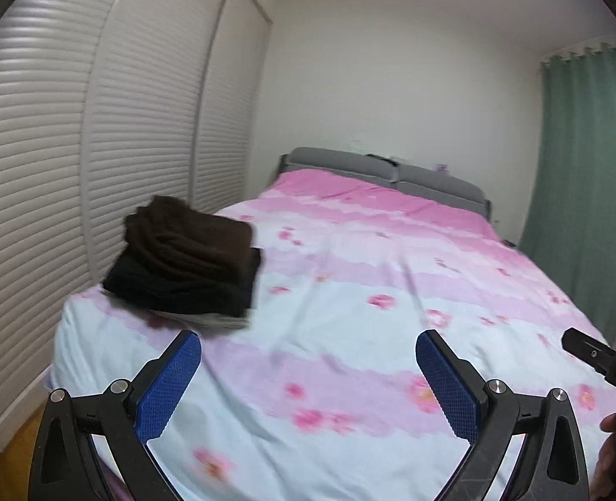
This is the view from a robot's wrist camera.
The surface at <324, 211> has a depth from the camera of 122.3 cm.
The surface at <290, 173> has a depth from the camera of 176.0 cm.
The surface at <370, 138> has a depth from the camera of 220.7 cm.
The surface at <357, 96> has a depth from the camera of 210.4 cm.
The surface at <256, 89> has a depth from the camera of 217.7 cm.
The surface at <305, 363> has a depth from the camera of 40.2 cm.
